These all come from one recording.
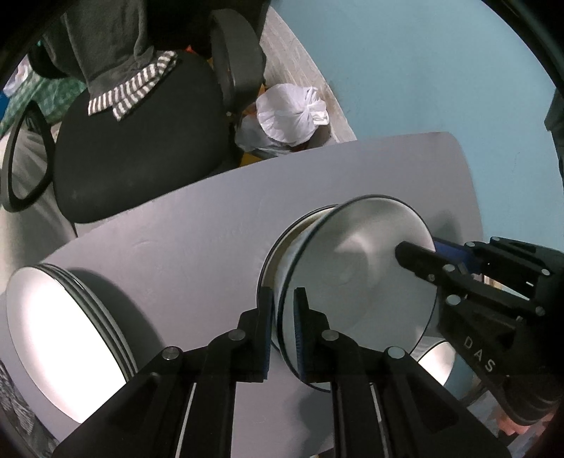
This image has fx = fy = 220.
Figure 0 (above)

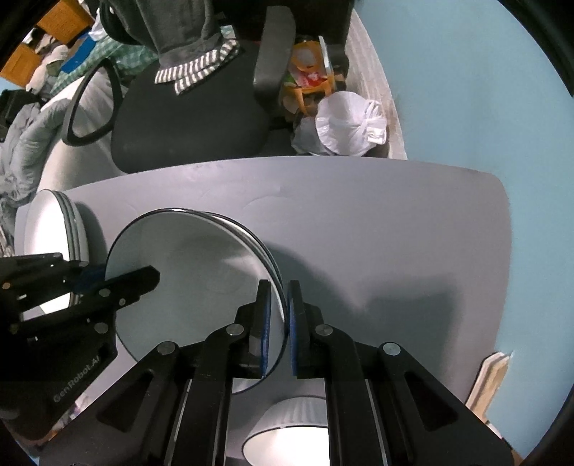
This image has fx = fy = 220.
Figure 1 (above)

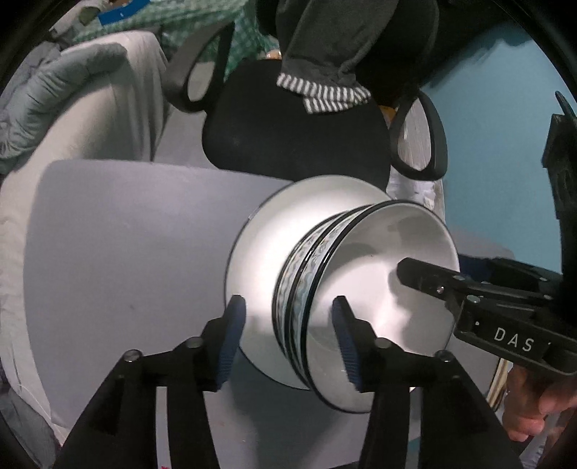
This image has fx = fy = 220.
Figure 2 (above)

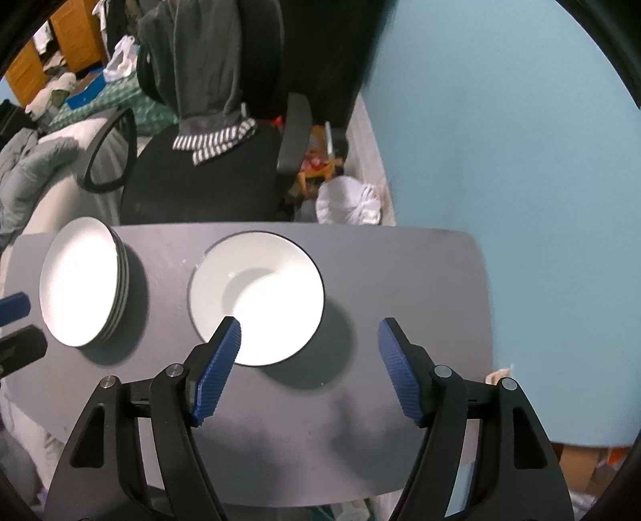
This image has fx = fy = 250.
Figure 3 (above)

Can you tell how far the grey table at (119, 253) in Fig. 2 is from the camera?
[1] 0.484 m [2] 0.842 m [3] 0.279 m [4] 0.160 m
4
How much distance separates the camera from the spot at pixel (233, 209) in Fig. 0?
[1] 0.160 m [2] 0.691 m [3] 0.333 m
1
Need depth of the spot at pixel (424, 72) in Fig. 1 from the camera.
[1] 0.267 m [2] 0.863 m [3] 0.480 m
1
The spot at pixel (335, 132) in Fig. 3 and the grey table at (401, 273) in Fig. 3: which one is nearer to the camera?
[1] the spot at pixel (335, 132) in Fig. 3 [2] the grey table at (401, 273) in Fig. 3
2
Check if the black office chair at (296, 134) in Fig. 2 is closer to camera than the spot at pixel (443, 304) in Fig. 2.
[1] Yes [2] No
2
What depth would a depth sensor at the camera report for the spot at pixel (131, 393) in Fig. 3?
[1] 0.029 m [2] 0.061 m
2
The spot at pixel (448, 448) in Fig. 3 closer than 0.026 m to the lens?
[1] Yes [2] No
2
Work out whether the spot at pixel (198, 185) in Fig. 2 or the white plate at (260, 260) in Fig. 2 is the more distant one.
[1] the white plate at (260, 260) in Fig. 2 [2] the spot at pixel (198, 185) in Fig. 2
2
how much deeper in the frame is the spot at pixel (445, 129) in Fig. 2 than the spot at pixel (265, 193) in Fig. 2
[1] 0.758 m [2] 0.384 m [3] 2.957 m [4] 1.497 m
2
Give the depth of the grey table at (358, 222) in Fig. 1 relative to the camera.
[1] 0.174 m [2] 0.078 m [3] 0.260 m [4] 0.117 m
1
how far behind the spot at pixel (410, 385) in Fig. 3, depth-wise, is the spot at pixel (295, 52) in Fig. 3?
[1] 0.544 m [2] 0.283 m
1
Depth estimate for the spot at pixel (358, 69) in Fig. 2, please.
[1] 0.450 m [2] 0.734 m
1
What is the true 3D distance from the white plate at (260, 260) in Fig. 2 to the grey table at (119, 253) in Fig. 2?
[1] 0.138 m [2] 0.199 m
1
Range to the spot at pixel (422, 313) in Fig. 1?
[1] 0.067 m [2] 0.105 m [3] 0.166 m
3
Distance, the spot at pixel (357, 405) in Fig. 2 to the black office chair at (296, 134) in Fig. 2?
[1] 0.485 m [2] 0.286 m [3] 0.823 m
1
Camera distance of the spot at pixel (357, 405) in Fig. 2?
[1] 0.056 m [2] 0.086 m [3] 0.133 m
2
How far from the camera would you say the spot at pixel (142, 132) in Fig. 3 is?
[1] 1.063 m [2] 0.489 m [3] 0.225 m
1
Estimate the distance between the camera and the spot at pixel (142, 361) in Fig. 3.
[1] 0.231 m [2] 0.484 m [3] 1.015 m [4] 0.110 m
1
